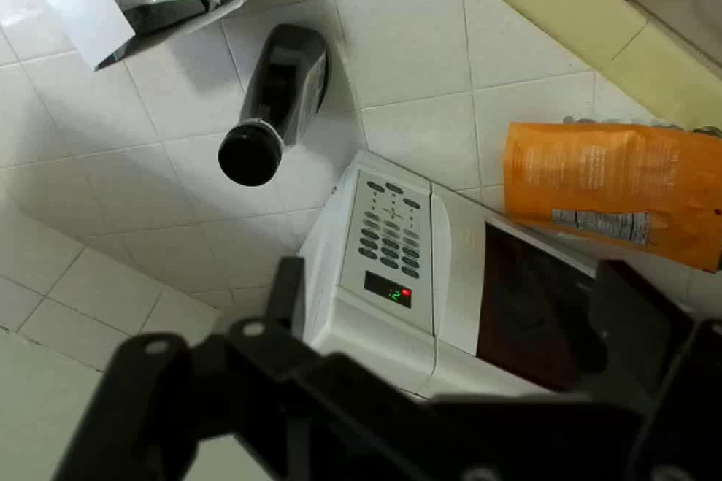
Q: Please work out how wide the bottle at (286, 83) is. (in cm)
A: ~5.0 cm.
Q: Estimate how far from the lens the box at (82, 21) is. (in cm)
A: ~36.9 cm.
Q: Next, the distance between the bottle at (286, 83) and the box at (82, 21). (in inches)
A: ~5.7 in.
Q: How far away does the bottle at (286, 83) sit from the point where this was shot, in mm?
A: ~410 mm.
